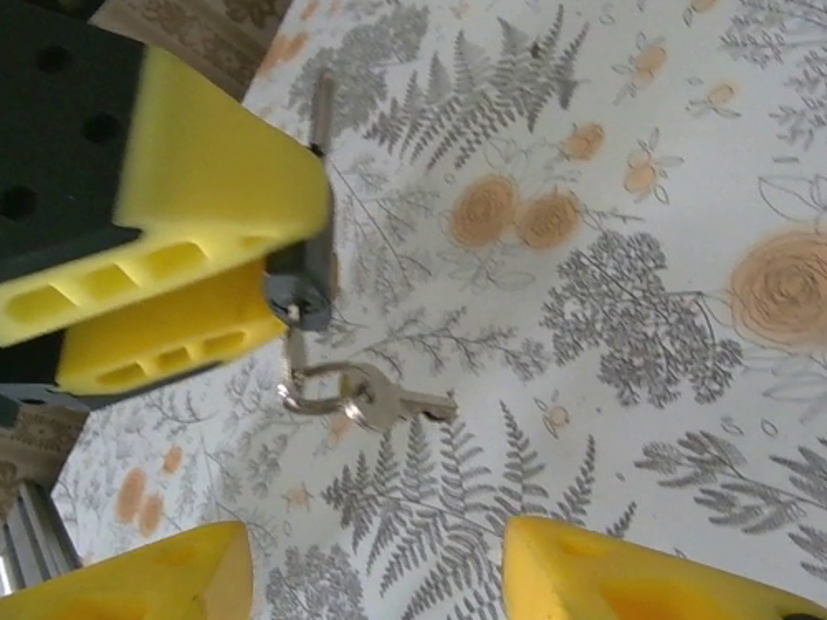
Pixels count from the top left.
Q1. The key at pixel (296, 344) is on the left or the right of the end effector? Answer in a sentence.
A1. That's left.

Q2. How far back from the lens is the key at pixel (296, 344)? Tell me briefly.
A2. Maybe 149 mm.

